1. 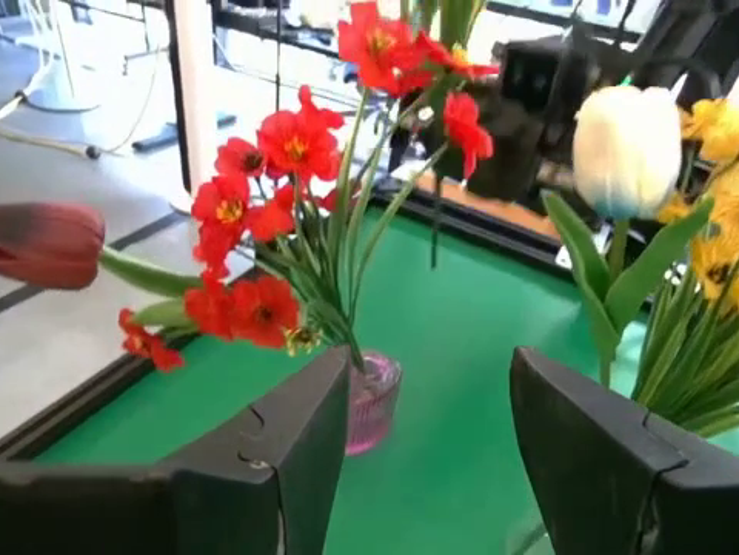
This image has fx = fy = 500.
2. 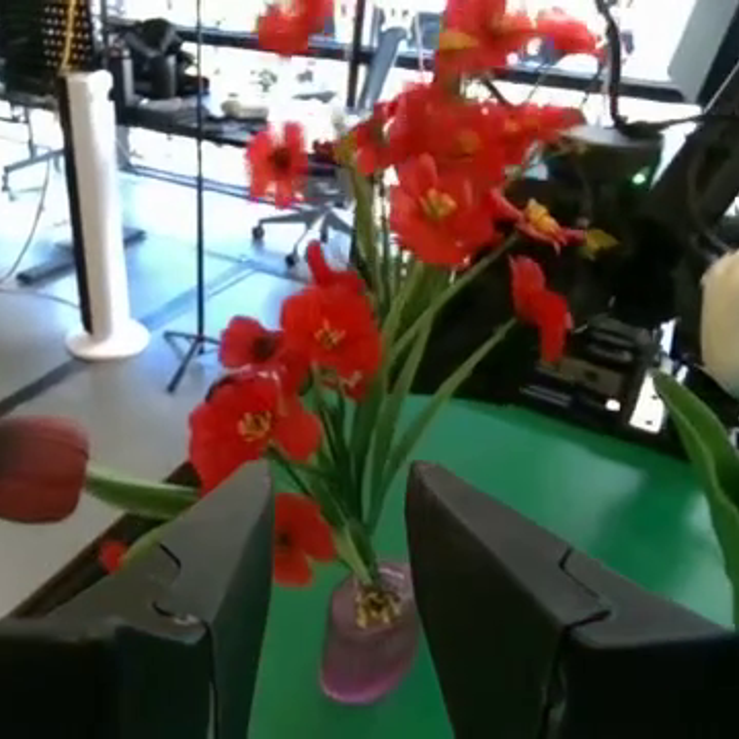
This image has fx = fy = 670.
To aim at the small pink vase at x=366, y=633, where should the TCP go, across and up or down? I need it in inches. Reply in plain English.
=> Needs 1.4 inches to the right and 7.9 inches down to point at the small pink vase at x=366, y=633.
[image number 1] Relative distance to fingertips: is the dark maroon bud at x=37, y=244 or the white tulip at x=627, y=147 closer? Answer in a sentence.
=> It's the white tulip.
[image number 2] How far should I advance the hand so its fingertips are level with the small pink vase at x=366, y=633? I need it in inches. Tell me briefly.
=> 7.8 inches ahead.
